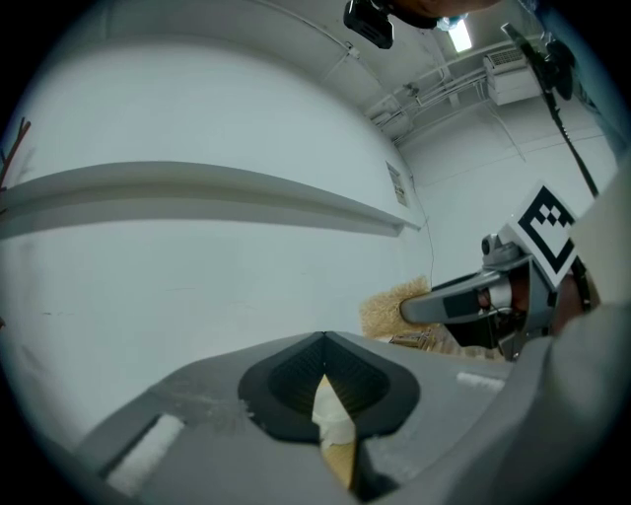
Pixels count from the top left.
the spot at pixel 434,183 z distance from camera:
164.9 cm
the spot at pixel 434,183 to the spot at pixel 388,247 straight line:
130.5 cm
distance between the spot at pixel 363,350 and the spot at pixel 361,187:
107.4 cm
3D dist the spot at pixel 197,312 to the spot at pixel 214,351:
17.0 cm
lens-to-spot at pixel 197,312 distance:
44.9 cm
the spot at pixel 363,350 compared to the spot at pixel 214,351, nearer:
the spot at pixel 363,350
